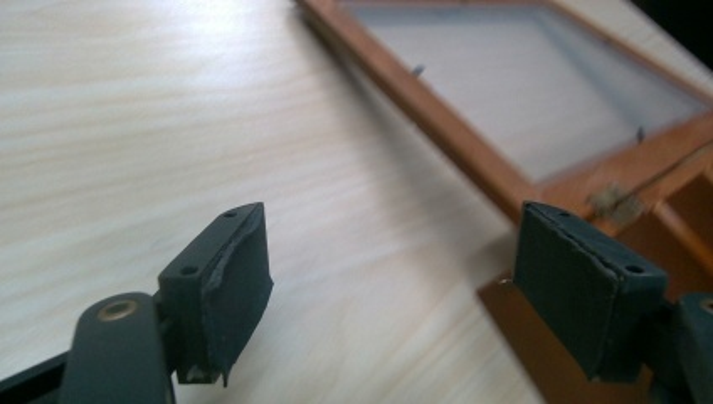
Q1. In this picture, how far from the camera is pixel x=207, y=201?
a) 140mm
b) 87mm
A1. a) 140mm

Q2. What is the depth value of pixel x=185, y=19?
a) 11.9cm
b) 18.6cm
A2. b) 18.6cm

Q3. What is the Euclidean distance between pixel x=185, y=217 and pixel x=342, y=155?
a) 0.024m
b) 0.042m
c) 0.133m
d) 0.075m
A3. d) 0.075m

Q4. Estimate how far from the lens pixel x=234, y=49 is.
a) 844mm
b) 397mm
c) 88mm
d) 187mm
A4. d) 187mm

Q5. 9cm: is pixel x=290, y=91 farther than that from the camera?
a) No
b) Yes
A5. b) Yes

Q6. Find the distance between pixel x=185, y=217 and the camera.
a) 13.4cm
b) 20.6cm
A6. a) 13.4cm

